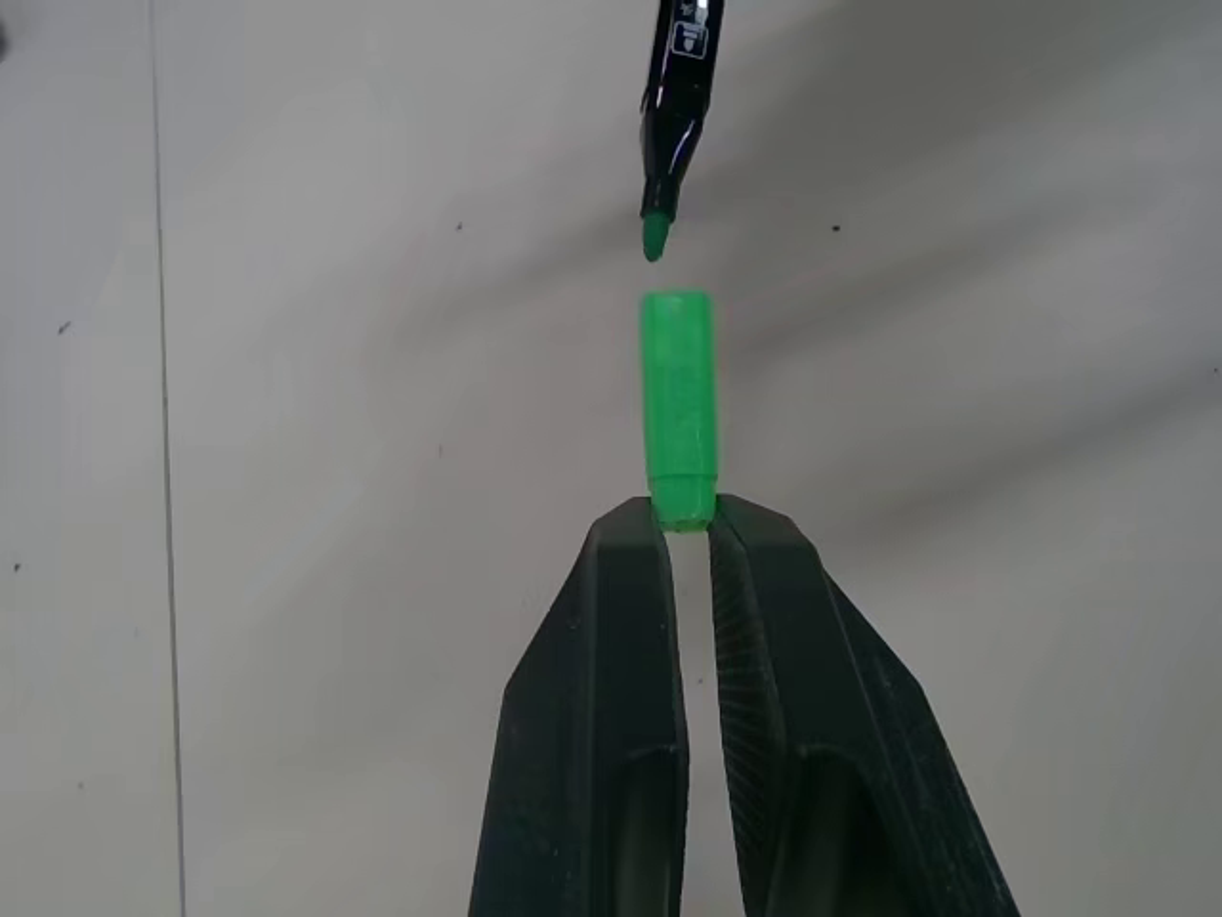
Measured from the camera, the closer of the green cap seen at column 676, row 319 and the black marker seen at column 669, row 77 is the green cap.
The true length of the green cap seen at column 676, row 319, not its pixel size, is 3.2 centimetres.
